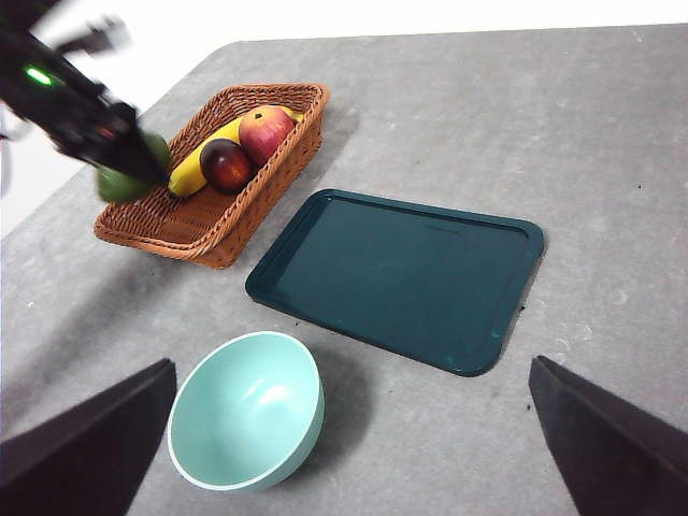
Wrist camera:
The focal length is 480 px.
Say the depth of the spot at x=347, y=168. Roughly 592 millimeters from the viewpoint.
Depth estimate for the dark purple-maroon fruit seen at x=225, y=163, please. Roughly 565 millimeters.
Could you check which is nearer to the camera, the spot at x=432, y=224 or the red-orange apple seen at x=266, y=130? the spot at x=432, y=224
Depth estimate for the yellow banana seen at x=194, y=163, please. I'd say 592 millimeters.
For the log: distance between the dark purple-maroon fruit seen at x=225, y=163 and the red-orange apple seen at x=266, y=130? Estimated: 61 millimeters.
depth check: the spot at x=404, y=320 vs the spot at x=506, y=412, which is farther I think the spot at x=404, y=320.
